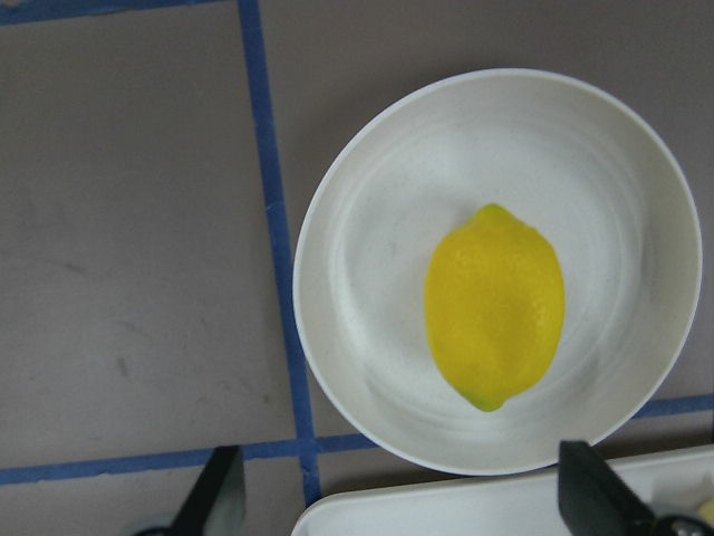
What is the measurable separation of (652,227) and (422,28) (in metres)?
0.15

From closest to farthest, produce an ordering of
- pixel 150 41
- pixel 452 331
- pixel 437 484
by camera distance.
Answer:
pixel 452 331, pixel 150 41, pixel 437 484

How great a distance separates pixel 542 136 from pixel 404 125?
0.230ft

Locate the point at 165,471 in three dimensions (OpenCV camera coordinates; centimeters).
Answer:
(-11.0, 11.5, 29.3)

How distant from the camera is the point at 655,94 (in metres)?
0.26

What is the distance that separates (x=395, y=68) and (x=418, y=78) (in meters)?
0.01

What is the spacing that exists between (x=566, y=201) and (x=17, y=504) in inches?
13.70

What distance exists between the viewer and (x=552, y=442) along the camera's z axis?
275 mm

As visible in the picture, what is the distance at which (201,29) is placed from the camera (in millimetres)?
249

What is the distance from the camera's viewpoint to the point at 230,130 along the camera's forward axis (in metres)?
0.26

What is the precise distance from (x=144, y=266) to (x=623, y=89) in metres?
0.26

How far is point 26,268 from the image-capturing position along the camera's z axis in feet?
0.88

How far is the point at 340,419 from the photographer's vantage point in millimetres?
290

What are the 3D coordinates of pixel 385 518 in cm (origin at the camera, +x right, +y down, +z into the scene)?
(1.5, 14.5, 30.1)

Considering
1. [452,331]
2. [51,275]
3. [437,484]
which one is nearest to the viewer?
[452,331]

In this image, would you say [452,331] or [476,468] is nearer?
[452,331]

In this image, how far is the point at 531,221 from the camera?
0.27 meters

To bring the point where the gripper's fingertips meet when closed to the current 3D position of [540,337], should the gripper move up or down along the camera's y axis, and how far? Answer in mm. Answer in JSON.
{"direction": "up", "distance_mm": 29}

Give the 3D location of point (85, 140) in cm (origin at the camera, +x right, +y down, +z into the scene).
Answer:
(-13.6, -6.4, 25.7)

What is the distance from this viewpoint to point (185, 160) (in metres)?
0.26

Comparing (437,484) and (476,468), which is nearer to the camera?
(476,468)

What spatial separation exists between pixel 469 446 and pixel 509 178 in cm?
14.2

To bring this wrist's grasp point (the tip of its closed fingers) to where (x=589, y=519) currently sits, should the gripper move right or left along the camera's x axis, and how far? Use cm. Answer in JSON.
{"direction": "right", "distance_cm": 4.4}

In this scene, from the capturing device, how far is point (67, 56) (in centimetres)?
25.0

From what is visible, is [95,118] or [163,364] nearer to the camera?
[95,118]

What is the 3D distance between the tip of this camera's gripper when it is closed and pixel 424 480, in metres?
0.15

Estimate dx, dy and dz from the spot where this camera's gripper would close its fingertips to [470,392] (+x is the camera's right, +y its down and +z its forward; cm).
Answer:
(3.7, -0.3, 6.9)
